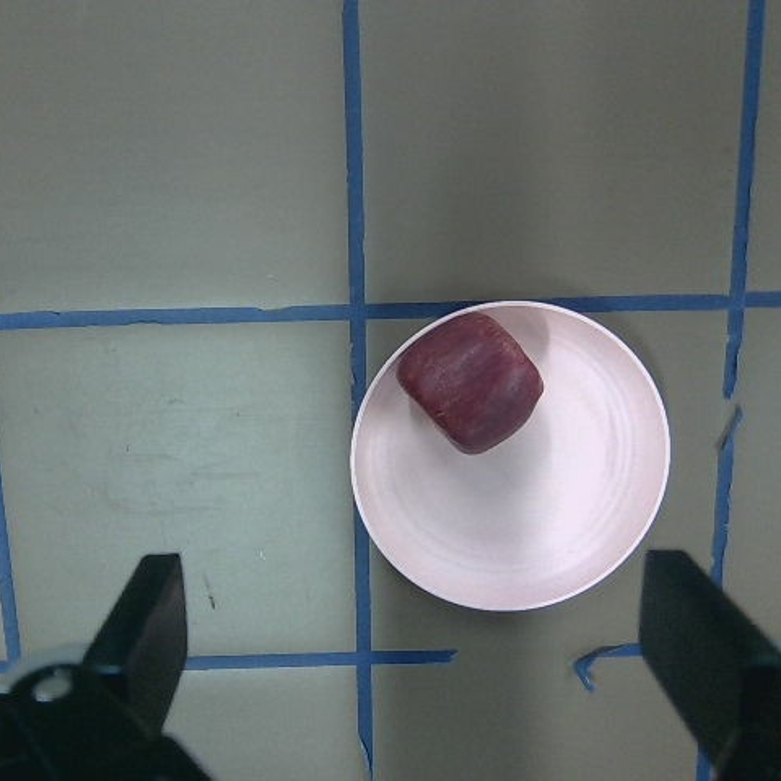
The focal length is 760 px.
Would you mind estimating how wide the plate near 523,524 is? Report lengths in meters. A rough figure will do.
0.20 m, roughly.

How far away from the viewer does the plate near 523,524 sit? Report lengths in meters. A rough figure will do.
0.50 m from the camera.

